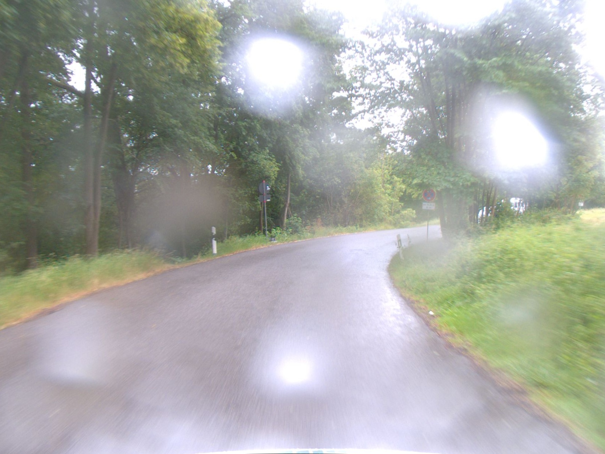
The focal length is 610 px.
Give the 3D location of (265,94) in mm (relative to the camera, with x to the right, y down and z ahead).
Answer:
(-2103, -7121, 34489)

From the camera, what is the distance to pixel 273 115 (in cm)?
3251

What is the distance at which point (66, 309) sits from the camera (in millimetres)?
9660

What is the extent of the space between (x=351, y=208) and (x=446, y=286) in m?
41.1

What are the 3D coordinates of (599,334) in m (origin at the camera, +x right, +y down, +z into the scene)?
(3.29, 1.13, 6.80)

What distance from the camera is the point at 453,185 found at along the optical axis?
16.8m

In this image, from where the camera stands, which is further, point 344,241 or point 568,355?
point 344,241

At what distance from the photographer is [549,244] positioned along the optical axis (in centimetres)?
1086

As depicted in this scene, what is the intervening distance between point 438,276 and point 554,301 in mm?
5249

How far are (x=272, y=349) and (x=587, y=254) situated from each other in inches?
182

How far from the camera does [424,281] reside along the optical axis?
13.6 meters

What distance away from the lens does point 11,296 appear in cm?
958

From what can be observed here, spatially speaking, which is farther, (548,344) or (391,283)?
(391,283)

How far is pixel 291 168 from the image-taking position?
129 ft

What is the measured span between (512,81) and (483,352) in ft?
37.2

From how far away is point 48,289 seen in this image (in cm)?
1093

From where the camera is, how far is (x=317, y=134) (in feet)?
142

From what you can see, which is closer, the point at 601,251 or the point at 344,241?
the point at 601,251

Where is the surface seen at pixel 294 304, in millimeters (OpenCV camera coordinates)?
(-142, 1307, 10819)

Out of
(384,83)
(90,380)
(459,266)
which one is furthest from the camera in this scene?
(384,83)

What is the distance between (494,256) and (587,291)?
373 centimetres

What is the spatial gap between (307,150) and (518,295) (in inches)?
1304

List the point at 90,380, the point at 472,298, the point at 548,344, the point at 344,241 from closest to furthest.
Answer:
the point at 90,380, the point at 548,344, the point at 472,298, the point at 344,241
